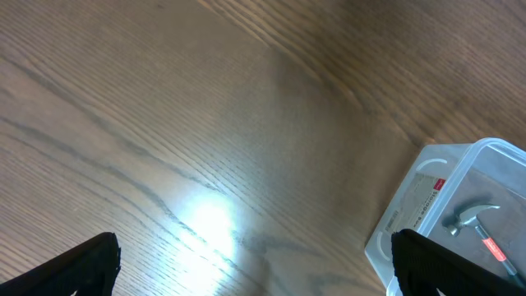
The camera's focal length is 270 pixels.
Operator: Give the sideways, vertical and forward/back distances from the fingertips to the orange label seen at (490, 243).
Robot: right by 11.2 inches; down by 7.2 inches; forward by 7.0 inches
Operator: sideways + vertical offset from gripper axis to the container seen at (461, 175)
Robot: right by 7.0 inches; down by 2.2 inches
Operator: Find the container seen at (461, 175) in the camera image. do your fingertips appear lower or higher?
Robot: lower
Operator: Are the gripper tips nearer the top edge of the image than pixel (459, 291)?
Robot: yes
